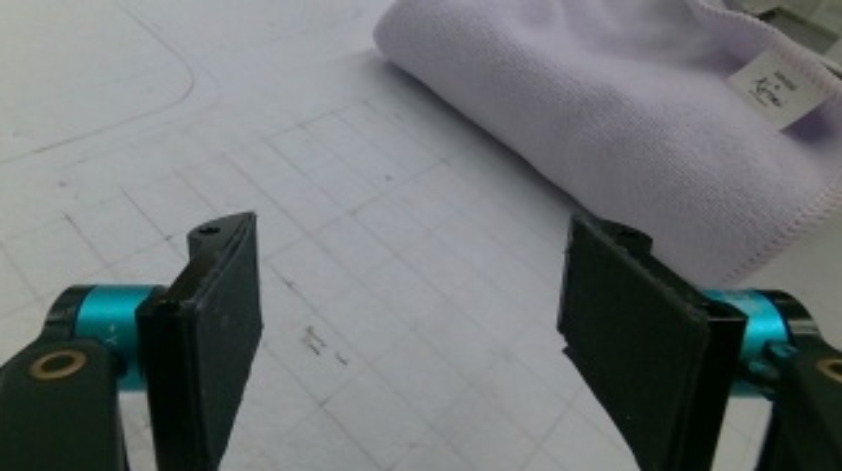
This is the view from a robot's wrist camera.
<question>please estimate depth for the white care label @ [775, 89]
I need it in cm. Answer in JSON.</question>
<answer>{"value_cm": 20.8}</answer>
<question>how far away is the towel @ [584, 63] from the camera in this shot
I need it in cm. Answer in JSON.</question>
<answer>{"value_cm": 22.5}</answer>
